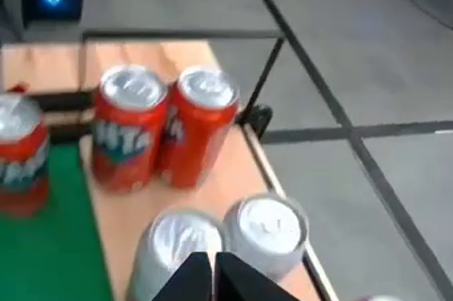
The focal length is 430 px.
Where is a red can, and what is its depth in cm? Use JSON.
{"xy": [203, 95], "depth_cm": 37.7}
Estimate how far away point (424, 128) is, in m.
2.070
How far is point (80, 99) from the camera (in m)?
0.543
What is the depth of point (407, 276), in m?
1.567
